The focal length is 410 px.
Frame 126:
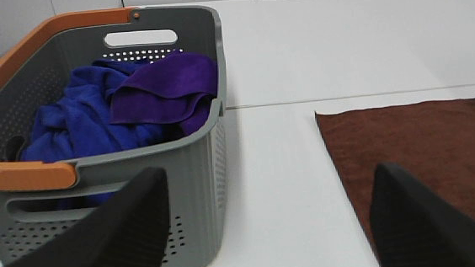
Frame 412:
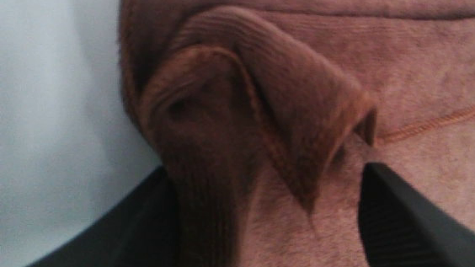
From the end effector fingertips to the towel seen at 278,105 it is 2.7 cm.
